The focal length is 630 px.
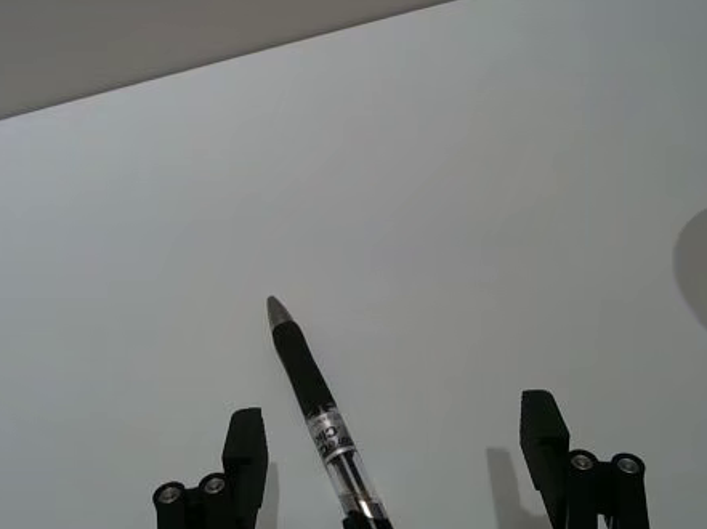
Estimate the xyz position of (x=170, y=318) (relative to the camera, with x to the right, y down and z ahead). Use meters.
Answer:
(-0.073, 0.021, 0.258)

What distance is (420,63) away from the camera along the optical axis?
340mm

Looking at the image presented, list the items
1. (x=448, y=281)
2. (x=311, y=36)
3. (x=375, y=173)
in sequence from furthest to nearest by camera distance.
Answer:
(x=311, y=36) → (x=375, y=173) → (x=448, y=281)

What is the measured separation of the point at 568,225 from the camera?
0.279 metres

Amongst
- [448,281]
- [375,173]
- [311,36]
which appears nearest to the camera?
[448,281]

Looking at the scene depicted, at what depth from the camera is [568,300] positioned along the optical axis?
26.0cm

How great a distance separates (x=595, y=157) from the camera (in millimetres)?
300

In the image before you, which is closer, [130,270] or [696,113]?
[130,270]

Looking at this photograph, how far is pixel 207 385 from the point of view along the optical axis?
0.797ft

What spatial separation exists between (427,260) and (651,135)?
138 millimetres

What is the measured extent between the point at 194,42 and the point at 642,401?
0.904 feet

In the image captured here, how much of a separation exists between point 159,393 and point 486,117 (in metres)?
0.200

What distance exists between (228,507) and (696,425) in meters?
0.172

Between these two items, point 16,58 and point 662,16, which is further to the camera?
point 662,16

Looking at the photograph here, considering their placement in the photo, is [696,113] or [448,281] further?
[696,113]

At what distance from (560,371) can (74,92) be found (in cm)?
27.5

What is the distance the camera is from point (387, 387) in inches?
9.48

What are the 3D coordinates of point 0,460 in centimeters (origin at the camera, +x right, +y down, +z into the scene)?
(-12.3, 6.8, 22.8)

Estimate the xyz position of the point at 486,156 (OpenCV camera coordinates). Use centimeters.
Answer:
(6.4, -5.2, 30.1)

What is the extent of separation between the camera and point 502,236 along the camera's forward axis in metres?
0.276

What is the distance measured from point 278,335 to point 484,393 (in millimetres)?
81

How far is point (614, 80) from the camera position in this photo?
1.079 feet

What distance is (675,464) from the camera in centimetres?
22.5
